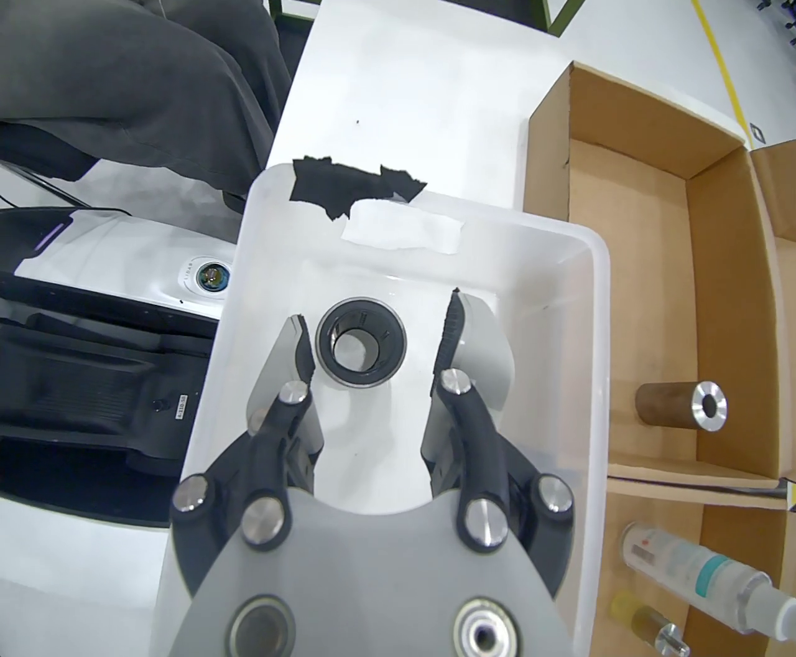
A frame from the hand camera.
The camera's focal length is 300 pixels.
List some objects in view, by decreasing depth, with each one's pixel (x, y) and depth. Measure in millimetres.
1. metal cylinder: [703, 405], 208 mm
2. translucent plastic bin: [546, 282], 202 mm

